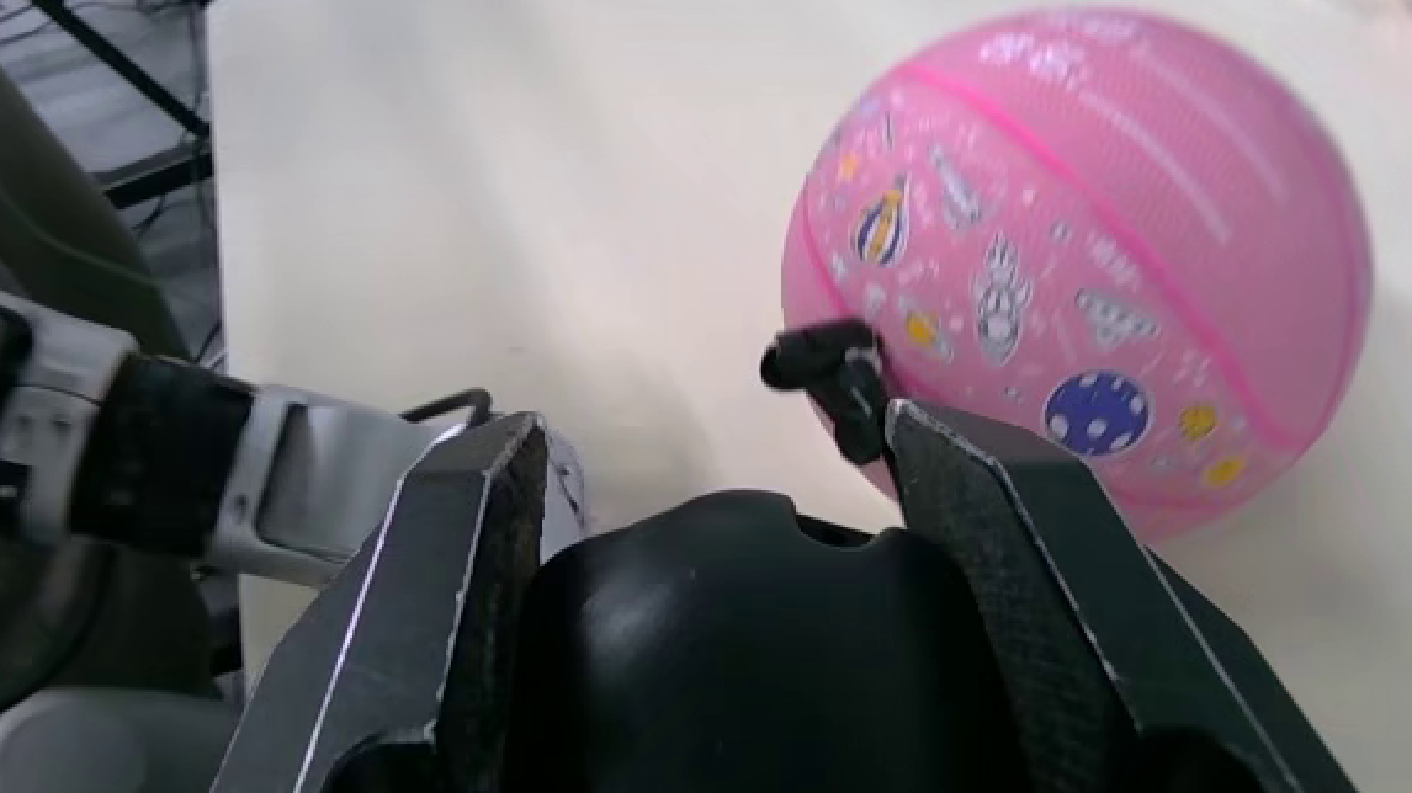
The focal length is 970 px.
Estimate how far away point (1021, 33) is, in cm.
27.5
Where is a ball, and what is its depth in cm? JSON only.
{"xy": [1092, 227], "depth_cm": 24.1}
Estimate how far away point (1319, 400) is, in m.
0.261
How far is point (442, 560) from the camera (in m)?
0.070
